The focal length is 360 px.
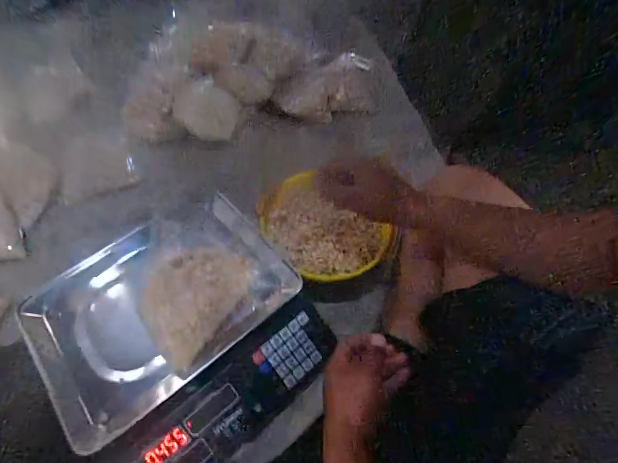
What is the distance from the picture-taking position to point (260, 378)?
19.41 inches

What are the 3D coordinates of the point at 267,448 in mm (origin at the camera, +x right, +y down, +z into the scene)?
(-55, 282, 467)

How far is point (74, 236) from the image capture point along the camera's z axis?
758 millimetres

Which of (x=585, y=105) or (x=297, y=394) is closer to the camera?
(x=585, y=105)

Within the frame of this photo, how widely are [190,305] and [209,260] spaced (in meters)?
0.081

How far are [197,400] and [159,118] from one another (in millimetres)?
619

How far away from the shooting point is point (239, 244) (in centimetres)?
54.9

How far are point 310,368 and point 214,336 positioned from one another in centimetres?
15.0

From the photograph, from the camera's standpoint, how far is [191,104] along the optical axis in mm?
811

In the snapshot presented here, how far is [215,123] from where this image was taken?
0.859m

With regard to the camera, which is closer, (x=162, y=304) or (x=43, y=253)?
(x=162, y=304)

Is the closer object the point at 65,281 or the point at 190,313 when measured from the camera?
the point at 190,313

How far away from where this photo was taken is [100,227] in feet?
2.644

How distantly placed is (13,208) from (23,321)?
38.1cm

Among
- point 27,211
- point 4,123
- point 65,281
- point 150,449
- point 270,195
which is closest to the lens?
point 150,449

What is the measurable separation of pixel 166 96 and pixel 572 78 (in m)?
0.717

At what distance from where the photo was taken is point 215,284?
0.473m

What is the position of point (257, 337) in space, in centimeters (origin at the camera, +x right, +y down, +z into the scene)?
(-7.5, 15.0, 50.7)

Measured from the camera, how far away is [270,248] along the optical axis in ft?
1.872

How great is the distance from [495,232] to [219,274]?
14.19 inches

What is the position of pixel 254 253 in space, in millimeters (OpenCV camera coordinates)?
(-86, 33, 547)

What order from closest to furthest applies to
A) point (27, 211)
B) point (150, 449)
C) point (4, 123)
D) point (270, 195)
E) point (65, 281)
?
point (150, 449)
point (65, 281)
point (270, 195)
point (27, 211)
point (4, 123)

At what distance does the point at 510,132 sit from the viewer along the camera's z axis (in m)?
0.458
